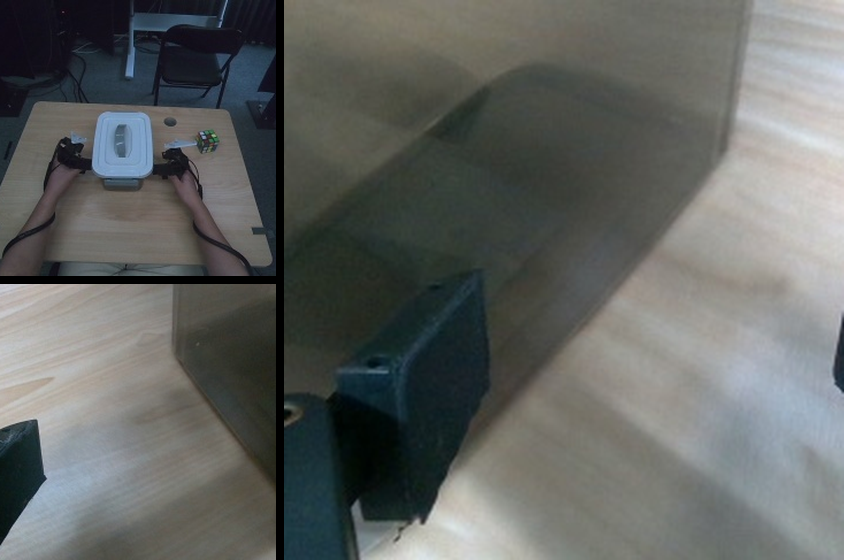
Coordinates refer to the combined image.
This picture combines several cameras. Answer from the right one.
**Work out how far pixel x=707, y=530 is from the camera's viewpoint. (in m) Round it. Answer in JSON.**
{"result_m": 0.12}

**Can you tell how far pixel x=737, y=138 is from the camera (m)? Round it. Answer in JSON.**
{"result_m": 0.19}

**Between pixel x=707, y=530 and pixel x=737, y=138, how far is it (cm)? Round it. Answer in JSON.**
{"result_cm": 14}

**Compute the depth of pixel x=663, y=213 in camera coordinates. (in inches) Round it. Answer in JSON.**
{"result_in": 7}

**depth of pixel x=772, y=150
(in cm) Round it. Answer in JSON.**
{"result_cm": 18}

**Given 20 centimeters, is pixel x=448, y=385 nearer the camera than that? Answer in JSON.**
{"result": true}

